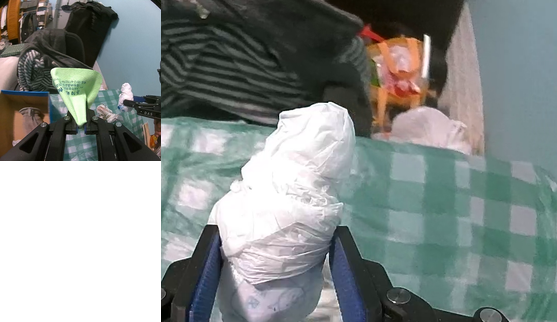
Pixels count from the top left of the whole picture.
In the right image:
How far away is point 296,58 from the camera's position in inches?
16.66

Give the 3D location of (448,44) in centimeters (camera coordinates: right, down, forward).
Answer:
(34.3, -40.8, 107.5)

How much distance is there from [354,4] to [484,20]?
45.2cm

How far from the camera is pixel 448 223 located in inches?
12.01

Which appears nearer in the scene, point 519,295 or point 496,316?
point 496,316

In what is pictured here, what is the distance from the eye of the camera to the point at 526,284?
11.18 inches

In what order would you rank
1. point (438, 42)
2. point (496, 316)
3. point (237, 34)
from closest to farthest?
point (496, 316), point (237, 34), point (438, 42)

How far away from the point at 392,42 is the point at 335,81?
0.472 metres

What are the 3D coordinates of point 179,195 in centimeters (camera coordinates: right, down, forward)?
(-18.0, 3.7, 28.7)

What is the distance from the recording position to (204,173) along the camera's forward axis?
299 mm

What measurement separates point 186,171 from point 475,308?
324 mm

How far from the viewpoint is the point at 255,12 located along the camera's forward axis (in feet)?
1.205

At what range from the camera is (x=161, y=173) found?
0.293 m

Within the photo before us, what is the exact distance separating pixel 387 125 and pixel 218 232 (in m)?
0.723

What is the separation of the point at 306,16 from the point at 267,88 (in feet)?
0.556

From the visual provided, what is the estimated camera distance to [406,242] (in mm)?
294

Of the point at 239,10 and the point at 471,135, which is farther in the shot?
the point at 471,135

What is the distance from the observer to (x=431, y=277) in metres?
0.282

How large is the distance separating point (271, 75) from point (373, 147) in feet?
0.817

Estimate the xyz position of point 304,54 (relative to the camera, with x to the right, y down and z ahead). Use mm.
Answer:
(-71, -146, 417)

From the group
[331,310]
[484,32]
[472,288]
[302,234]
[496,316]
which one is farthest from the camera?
[484,32]

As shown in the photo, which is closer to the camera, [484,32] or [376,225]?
[376,225]

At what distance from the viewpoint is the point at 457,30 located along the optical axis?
3.221 ft
